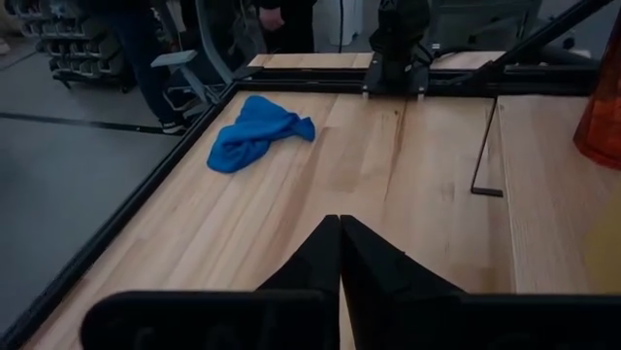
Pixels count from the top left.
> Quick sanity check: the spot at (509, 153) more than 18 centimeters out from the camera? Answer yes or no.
yes
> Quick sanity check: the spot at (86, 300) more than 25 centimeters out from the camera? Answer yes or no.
yes
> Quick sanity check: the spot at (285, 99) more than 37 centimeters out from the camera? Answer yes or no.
yes
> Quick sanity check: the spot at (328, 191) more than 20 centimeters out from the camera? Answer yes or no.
yes
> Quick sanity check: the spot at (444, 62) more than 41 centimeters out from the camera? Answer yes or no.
yes
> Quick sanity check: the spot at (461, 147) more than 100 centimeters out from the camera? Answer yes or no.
no
